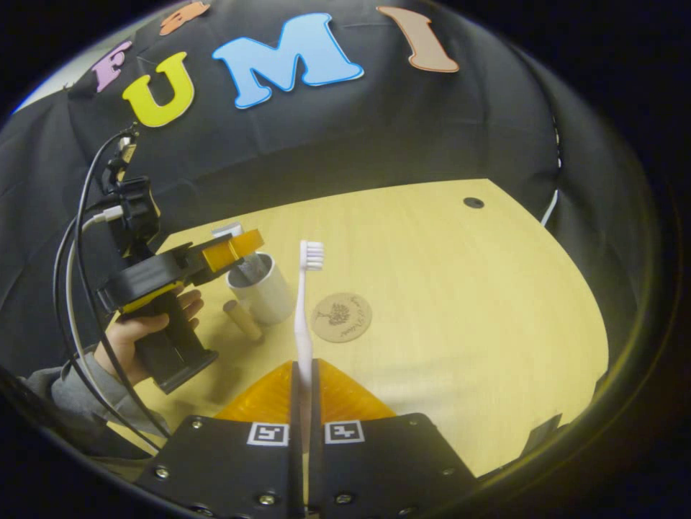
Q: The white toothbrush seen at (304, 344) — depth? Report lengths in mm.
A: 138
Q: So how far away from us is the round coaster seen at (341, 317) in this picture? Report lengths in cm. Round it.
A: 33
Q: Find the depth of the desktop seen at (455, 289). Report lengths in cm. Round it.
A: 34
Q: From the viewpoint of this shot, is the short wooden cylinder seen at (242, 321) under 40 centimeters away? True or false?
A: True
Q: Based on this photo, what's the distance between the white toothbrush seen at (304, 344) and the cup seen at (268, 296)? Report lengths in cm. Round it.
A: 18
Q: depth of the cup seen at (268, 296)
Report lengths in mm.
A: 299
